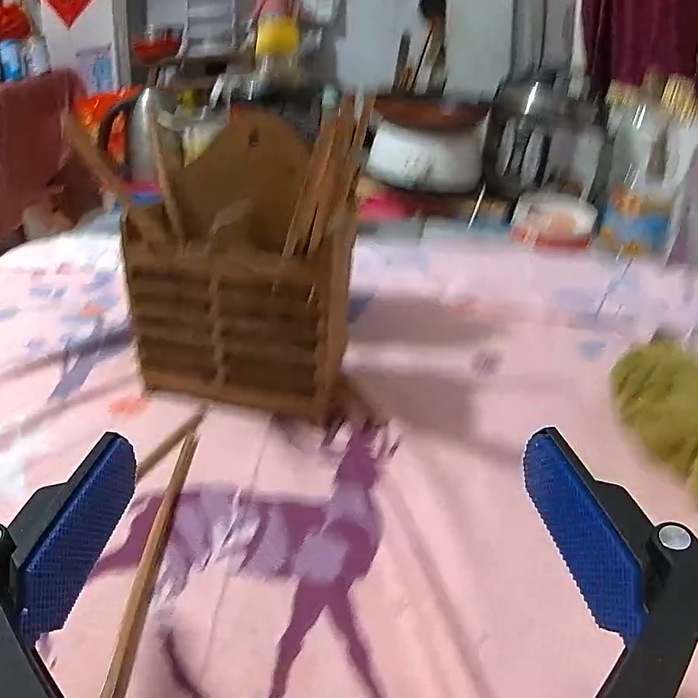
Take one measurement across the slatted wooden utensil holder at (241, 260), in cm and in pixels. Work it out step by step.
True size ~ 19.9 cm
Edge pixels: (221, 402), (252, 112)
Size in the image = sqrt((252 - 221)**2 + (402 - 112)**2) = 292 px
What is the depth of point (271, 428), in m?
0.306
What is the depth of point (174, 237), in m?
0.331
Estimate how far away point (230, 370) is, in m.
0.311
